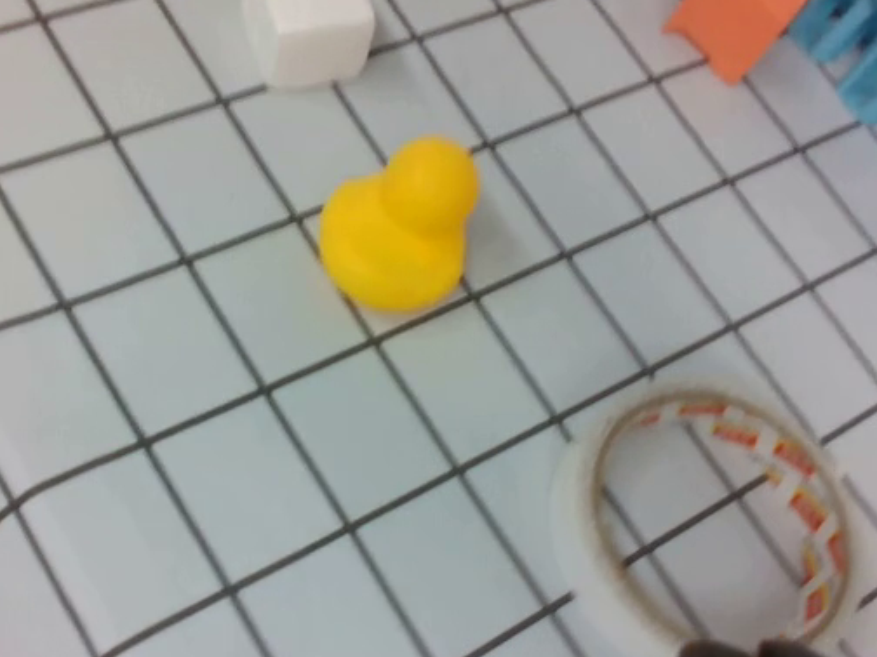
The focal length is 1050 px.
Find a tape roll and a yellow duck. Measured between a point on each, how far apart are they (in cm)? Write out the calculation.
Tape roll: at (723, 414), depth: about 33.9 cm
Yellow duck: at (390, 225), depth: about 31.6 cm
Gap in the image plane: about 12.2 cm
Depth gap = 33.9 - 31.6 = 2.3 cm
Total distance = sqrt(gap in the image plane^2 + depth gap^2) = sqrt(12.2^2 + 2.3^2) = 12.4 cm
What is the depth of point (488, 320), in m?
0.347
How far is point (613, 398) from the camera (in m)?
0.347
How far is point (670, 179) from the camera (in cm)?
39.4
